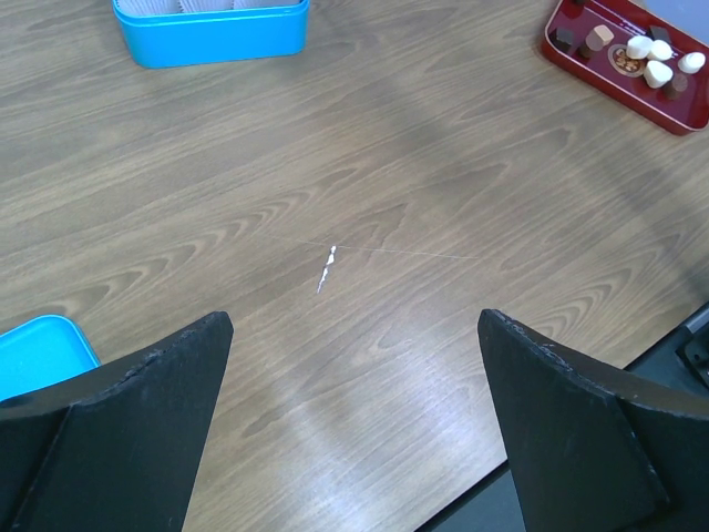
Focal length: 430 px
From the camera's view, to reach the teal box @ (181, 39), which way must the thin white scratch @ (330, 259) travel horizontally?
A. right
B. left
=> B. left
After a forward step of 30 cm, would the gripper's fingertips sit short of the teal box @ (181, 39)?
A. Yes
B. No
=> A. Yes
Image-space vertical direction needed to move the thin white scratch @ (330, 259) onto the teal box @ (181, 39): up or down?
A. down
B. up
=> B. up
